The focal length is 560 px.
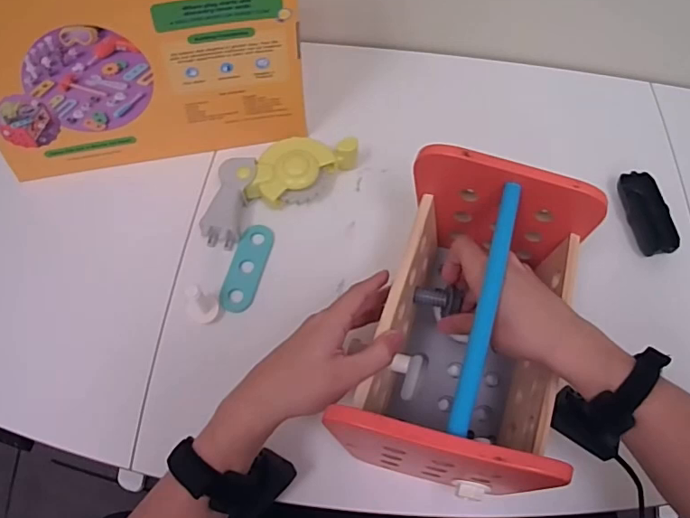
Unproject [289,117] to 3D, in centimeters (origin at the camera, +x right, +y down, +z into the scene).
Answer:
(-6.7, -16.6, 64.3)

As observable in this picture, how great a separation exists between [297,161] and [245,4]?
18.4 cm

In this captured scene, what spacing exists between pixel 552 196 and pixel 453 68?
1.006 ft

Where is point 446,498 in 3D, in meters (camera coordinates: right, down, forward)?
(0.085, 0.216, 0.459)

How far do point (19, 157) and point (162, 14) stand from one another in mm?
289

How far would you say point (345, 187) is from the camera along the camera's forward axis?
2.089ft

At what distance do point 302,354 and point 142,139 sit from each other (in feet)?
1.200

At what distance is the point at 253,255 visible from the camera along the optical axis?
594 millimetres

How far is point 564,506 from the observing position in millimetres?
457

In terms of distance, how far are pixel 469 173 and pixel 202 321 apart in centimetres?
30.2

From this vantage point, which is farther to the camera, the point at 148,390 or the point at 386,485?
the point at 148,390

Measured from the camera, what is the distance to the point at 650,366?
0.362m

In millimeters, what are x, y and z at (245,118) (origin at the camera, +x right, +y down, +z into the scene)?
(-119, -163, 634)

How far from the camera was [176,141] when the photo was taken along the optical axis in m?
0.650

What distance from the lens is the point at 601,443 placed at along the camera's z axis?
0.386 meters

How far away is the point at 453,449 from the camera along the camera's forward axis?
340 millimetres

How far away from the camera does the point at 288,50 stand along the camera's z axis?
0.546 m

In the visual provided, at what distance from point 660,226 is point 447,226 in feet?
0.895

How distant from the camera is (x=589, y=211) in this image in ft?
1.491
